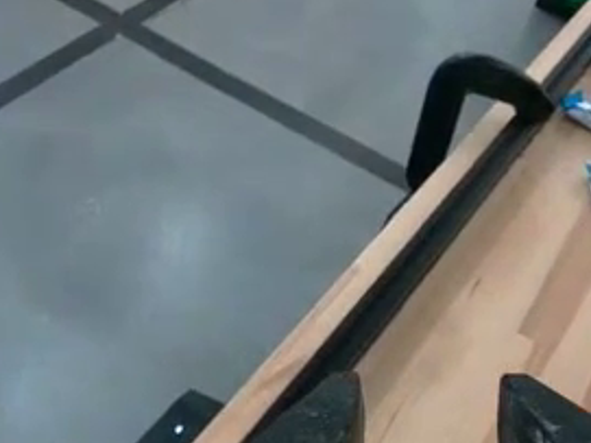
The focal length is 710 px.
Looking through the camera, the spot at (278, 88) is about 2.01 m away.
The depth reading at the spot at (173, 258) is 1.60 m.
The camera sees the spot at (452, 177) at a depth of 0.53 m.
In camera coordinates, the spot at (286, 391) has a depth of 0.40 m.
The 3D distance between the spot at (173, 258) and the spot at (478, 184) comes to 1.16 m.
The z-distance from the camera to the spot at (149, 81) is 2.00 m.
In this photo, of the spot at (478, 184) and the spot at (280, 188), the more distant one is the spot at (280, 188).
